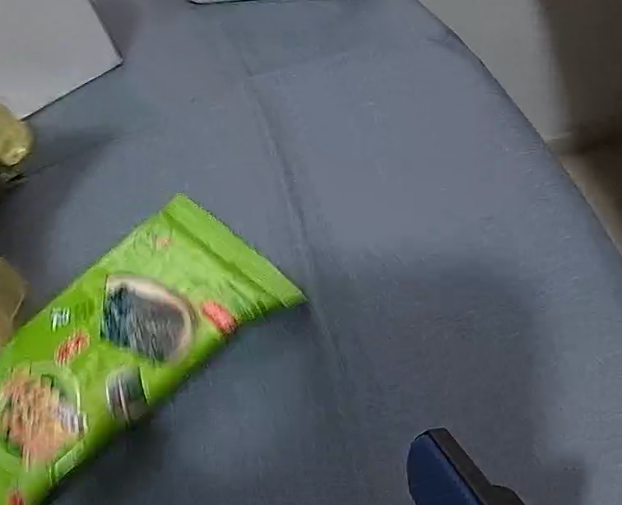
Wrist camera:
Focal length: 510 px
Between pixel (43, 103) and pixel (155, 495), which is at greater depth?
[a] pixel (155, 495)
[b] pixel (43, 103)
[b] pixel (43, 103)
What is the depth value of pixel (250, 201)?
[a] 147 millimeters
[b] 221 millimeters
[b] 221 millimeters
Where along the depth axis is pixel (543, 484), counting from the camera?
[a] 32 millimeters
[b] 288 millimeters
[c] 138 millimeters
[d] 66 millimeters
[c] 138 millimeters
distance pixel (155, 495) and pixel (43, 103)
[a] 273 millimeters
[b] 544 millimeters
[a] 273 millimeters
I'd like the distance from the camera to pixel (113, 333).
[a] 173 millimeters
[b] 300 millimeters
[a] 173 millimeters
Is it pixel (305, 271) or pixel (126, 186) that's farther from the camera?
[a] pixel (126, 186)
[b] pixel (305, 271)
[a] pixel (126, 186)
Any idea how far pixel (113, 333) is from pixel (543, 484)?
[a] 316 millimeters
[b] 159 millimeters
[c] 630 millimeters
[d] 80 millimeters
[b] 159 millimeters
